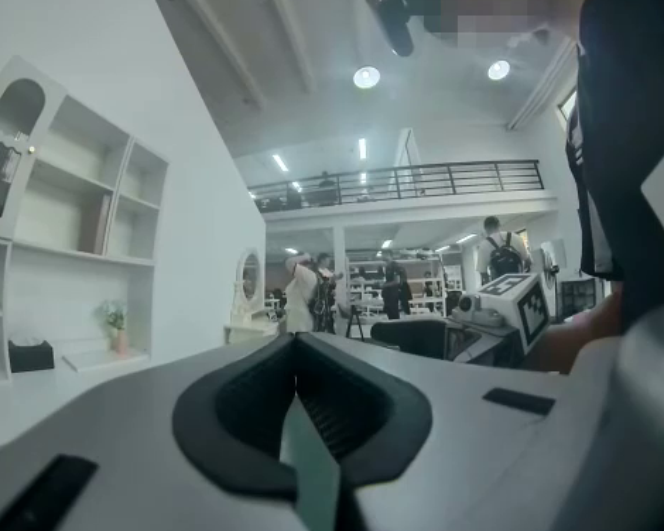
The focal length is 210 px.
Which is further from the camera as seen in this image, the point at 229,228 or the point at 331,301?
the point at 331,301

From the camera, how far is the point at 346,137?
17.083 ft

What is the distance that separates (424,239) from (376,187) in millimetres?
1985

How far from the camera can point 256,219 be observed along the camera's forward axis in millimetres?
2880

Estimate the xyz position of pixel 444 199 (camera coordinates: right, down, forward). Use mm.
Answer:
(2617, -1417, 4622)

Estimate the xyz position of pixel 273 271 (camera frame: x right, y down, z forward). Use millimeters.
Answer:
(-1423, 176, 5117)

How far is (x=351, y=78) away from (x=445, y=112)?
2.728 metres

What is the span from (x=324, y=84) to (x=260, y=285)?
495.5 cm

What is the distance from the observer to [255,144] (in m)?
5.046

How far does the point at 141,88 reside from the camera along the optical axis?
77.7 cm

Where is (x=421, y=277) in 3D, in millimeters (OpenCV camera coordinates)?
(2063, 304, 4935)

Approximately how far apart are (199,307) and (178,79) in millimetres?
2057

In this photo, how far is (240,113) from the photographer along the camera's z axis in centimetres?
456.2

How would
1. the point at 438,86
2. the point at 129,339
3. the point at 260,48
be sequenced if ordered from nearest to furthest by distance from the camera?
the point at 129,339
the point at 260,48
the point at 438,86

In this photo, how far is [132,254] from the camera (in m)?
0.922

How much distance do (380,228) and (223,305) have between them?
4.001 metres

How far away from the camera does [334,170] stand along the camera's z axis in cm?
572.0

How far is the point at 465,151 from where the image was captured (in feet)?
16.439

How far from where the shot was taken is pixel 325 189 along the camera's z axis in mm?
5298

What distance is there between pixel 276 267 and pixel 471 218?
15.701 ft

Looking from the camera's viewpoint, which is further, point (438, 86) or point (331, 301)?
point (438, 86)

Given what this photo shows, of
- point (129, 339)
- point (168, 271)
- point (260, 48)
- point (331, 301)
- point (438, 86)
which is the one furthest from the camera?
point (438, 86)
